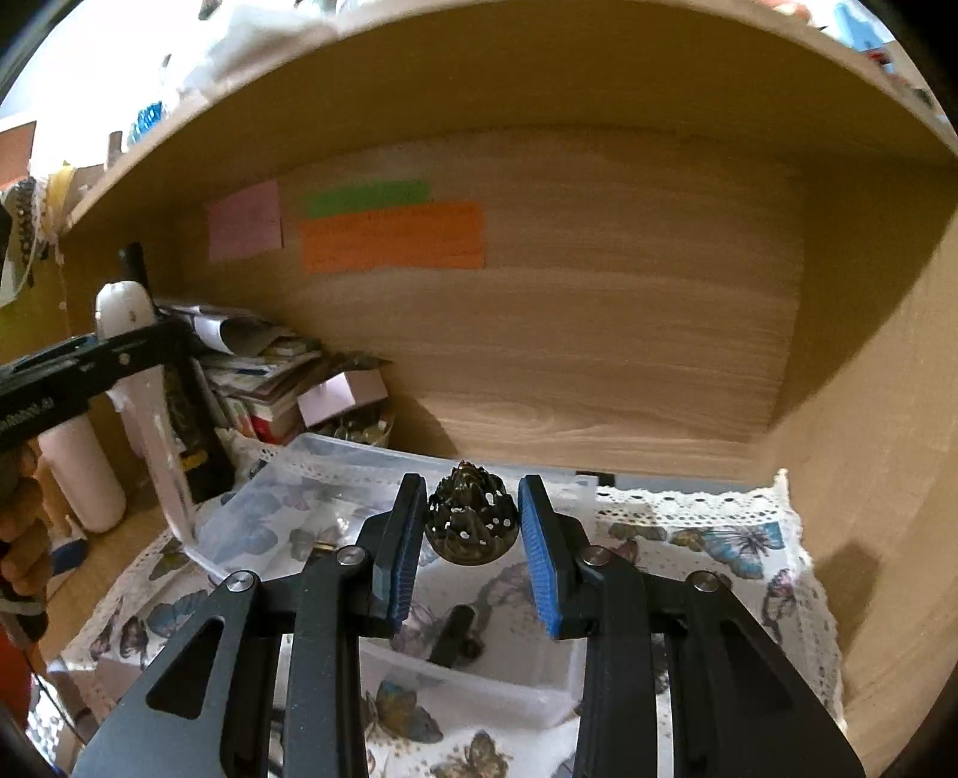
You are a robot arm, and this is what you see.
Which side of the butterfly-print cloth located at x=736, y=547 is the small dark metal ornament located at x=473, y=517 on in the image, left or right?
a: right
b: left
b
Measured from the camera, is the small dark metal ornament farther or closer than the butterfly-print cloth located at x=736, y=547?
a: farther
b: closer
b
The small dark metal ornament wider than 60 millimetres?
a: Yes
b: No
b
